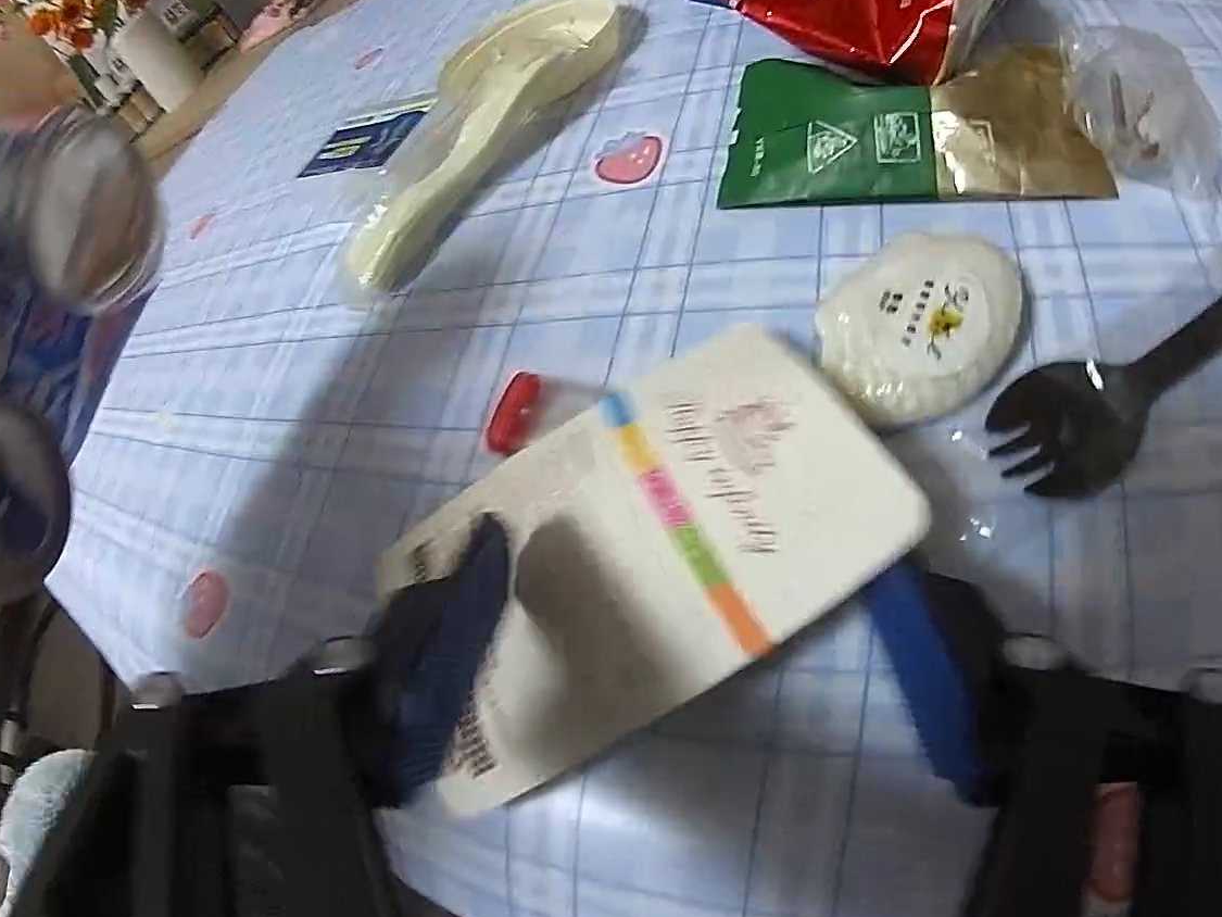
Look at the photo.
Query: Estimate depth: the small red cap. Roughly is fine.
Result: 6 inches.
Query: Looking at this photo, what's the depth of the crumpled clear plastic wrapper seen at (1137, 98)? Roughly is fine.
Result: 6 inches.
